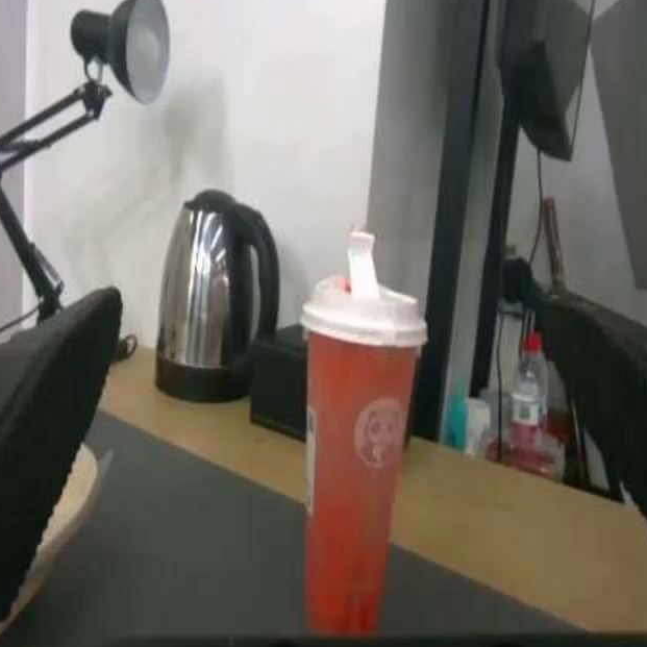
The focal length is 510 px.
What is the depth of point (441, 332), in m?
0.826
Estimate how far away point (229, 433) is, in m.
0.686
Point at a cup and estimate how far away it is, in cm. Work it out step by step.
Pixel: (356, 458)
Endpoints: (306, 432), (405, 432)
Apparent size = 405 - 306 = 99 px
Real size ≈ 6.8 cm
Depth = focal length * real size / apparent size = 510 * 6.8 / 99 = 35.0 cm
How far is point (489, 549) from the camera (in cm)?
50.6
